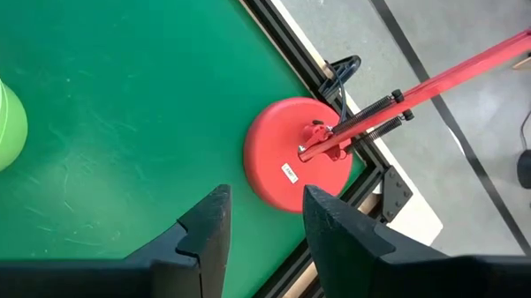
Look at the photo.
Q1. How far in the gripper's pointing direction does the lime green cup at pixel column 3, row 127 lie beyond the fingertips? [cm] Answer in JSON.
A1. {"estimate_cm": 9.6}

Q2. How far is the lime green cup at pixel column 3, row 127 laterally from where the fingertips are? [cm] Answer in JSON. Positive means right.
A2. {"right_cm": -18.0}

